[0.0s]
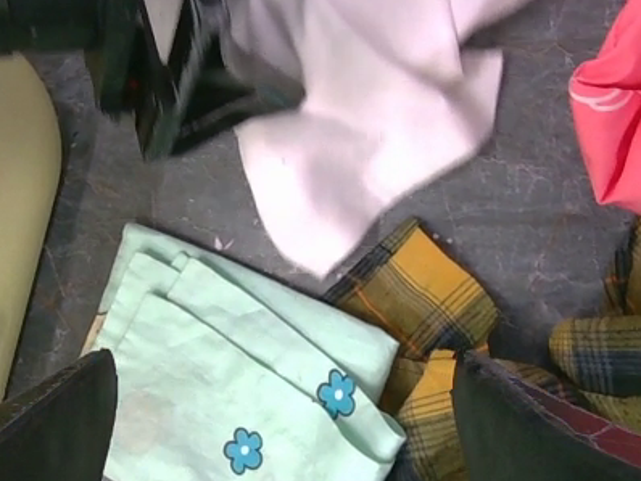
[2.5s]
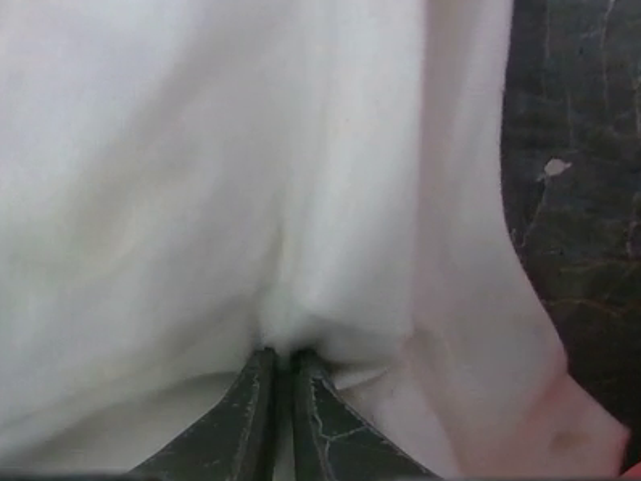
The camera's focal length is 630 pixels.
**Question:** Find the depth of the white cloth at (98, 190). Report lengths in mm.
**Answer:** 140 mm

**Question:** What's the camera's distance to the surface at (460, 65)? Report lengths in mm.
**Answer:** 135 mm

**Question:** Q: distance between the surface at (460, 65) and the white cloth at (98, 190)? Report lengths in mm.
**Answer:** 83 mm

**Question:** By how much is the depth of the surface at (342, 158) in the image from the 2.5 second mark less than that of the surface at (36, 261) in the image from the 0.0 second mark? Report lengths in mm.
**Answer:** 242 mm

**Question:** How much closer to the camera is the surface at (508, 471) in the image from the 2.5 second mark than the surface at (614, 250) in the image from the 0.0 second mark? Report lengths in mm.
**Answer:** 155 mm

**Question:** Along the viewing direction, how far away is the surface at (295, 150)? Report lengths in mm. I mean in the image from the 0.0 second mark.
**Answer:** 321 mm

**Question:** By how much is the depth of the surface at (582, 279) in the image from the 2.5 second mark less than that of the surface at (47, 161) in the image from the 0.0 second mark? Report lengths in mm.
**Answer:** 206 mm

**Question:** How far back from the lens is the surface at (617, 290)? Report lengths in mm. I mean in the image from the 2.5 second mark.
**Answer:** 143 mm

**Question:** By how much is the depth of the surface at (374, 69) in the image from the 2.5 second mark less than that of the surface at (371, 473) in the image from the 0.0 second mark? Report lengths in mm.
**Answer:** 164 mm

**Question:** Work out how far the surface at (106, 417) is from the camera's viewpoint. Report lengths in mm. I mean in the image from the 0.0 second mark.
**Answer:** 134 mm

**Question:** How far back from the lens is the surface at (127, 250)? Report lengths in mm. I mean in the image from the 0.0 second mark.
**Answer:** 370 mm

